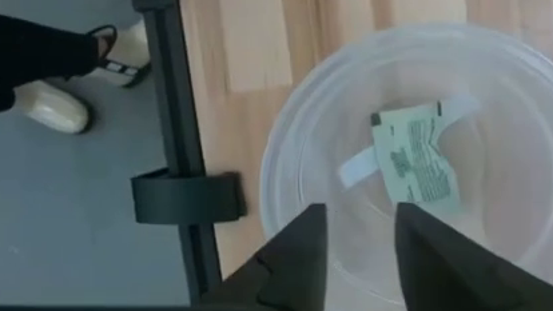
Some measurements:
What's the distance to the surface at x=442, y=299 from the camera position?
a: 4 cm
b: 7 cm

b

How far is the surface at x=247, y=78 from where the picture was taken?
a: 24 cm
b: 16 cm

a

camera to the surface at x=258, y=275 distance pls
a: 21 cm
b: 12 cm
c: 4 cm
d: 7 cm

d

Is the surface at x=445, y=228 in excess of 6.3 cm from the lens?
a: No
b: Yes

b

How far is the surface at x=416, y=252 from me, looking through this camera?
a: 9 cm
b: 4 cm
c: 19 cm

a

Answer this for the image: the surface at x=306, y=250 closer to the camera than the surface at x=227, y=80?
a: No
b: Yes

b

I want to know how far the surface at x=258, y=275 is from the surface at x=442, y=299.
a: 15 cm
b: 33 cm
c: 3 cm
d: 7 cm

c

